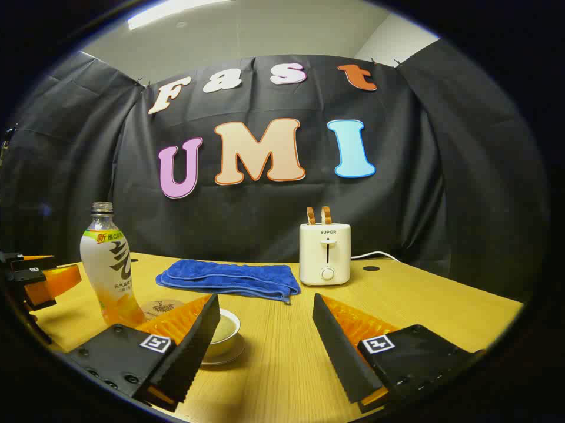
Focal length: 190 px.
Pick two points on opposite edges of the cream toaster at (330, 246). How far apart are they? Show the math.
Real size ~ 12.6 cm
Edge pixels: (299, 246), (351, 246)
Apparent size = 351 - 299 = 52 px
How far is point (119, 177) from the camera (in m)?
1.03
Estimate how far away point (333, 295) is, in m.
0.36
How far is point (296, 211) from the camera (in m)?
0.78
